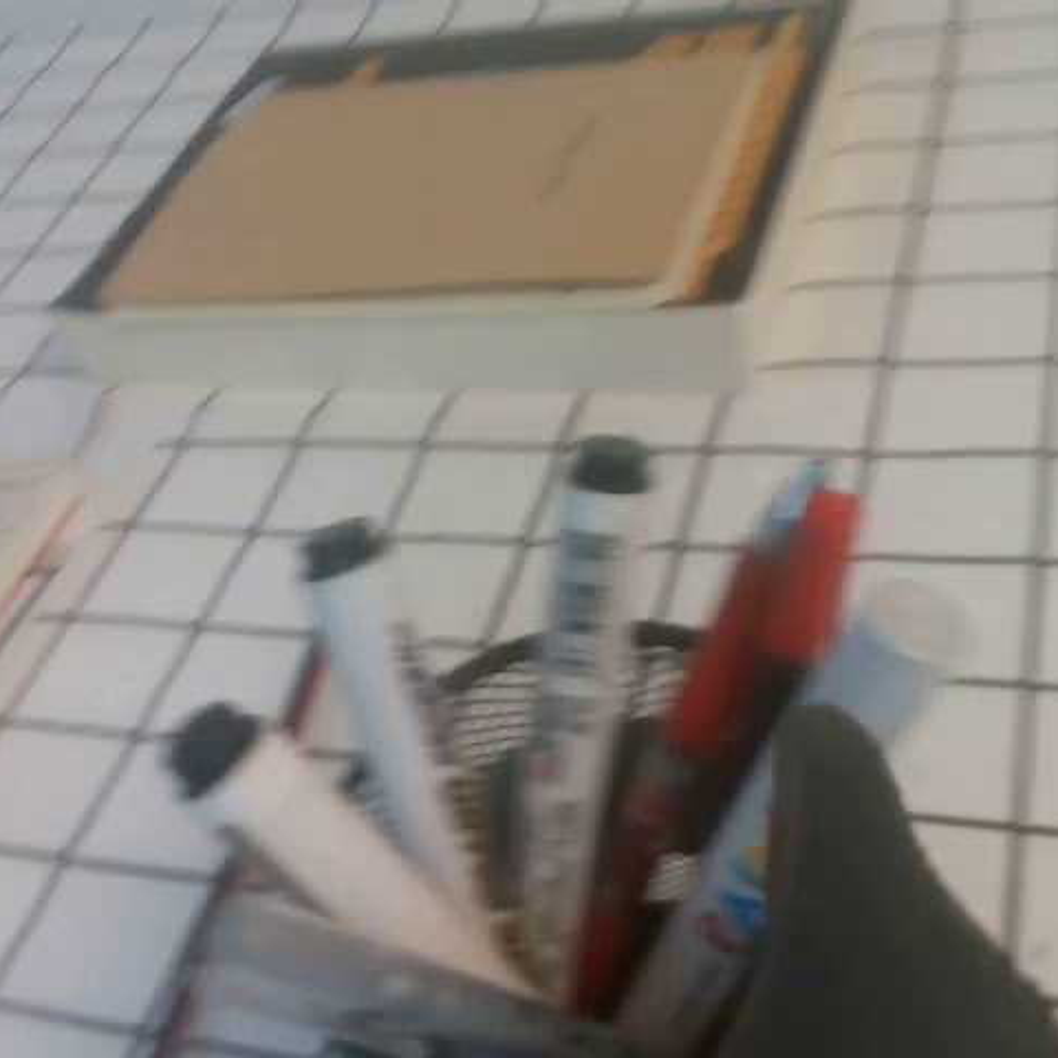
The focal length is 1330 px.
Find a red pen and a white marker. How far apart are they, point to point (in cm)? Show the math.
Red pen: at (715, 688), depth ≈ 21.2 cm
White marker: at (578, 715), depth ≈ 22.4 cm
Gap in the image plane ≈ 2.2 cm
Depth gap = 22.4 − 21.2 = 1.2 cm
Straight-line distance = √(gap in the image plane² + depth gap²) = √(2.2² + 1.2²) = 2.5 cm
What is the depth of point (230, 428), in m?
0.479
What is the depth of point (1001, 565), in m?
0.352
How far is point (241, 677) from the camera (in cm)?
39.1
